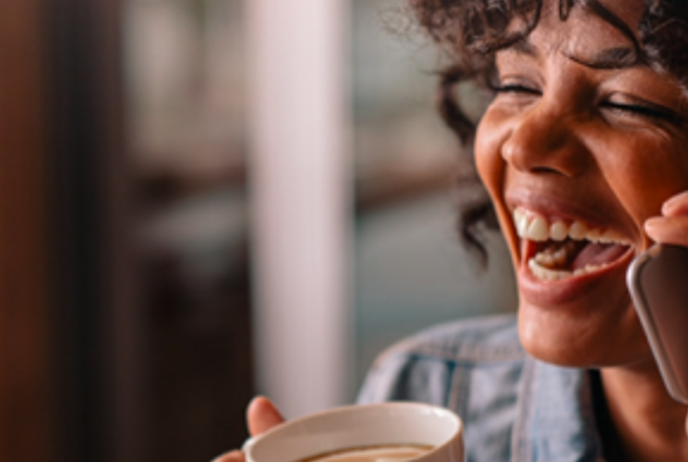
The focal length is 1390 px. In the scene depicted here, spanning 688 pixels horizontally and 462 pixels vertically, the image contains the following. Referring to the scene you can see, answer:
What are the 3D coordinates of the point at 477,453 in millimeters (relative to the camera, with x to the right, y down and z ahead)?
(104, 174, 1088)

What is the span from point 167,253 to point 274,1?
0.48 metres

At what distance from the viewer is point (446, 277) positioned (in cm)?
248

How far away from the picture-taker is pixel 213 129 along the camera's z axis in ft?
8.31

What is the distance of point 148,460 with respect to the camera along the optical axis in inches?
93.9

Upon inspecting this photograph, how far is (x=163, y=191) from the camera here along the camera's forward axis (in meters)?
2.44

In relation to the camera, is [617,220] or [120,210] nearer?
[617,220]

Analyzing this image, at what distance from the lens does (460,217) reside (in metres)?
1.22

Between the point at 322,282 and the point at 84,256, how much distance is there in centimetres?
42

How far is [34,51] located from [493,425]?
1.36 m

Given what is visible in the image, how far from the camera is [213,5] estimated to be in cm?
251

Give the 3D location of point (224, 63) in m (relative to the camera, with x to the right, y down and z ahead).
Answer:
(-0.21, -0.30, 2.51)

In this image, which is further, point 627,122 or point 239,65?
point 239,65

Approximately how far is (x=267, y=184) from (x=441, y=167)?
31 centimetres

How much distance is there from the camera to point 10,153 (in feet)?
7.17

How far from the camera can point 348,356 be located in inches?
97.6

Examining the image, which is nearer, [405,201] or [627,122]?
[627,122]

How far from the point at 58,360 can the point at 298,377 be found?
17.4 inches

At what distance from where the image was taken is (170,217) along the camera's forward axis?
8.07ft

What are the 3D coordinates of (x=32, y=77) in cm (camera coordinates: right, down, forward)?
(-50, -25, 223)

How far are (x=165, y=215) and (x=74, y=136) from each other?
226 millimetres
